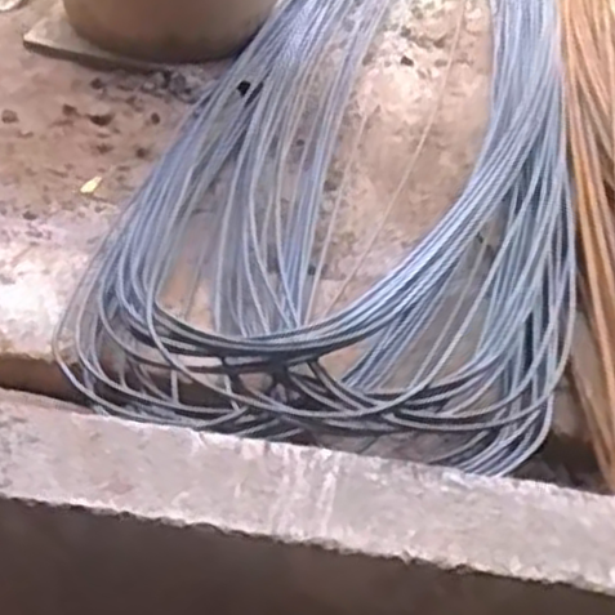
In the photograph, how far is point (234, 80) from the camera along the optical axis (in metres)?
1.689

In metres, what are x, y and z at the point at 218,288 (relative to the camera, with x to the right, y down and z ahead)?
(-0.105, -0.023, 1.137)

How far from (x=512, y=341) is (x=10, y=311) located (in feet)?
1.817

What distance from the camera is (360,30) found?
6.756 feet

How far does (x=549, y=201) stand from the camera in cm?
130.2

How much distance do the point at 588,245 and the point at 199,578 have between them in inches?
29.01

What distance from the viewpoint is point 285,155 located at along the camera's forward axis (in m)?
1.492

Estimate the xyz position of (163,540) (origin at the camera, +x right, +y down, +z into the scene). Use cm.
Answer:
(-9.9, 16.1, 65.0)

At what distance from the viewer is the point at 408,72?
1934 millimetres

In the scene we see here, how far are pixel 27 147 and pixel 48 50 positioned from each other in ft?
1.171

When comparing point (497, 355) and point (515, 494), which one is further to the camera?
point (497, 355)

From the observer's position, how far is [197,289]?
113.9cm

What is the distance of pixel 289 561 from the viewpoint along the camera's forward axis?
2.119 ft

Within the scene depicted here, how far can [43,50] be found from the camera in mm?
1784

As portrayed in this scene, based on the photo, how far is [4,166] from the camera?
1.432 metres

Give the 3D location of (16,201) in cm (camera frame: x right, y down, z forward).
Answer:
(-41.8, -15.3, 136.1)

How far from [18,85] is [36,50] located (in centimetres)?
14.1

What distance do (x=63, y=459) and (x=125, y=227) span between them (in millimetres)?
579

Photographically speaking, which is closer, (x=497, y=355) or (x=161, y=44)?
(x=497, y=355)

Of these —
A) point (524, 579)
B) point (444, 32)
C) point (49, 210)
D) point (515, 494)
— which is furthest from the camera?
point (444, 32)

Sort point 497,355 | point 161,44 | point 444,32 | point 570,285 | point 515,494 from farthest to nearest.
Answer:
point 444,32 → point 161,44 → point 570,285 → point 497,355 → point 515,494

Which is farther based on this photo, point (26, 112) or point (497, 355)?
point (26, 112)

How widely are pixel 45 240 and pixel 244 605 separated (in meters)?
0.735
